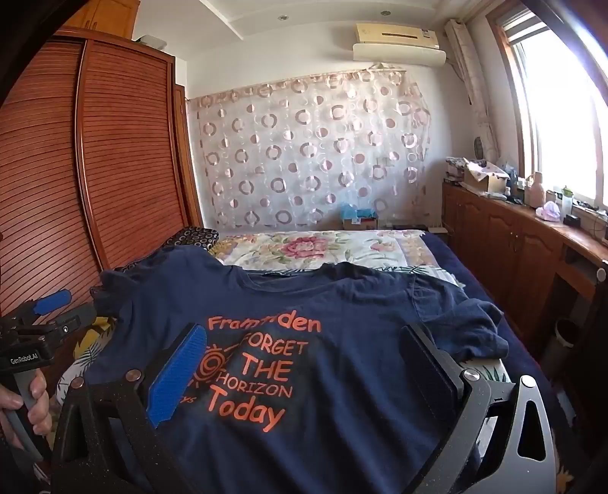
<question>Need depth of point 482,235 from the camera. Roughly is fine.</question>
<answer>129 cm.</answer>
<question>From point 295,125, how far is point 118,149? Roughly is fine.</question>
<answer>153 cm.</answer>
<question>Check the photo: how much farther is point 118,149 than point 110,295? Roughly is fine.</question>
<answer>42 cm.</answer>
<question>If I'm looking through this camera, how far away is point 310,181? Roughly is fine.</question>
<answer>207 cm.</answer>
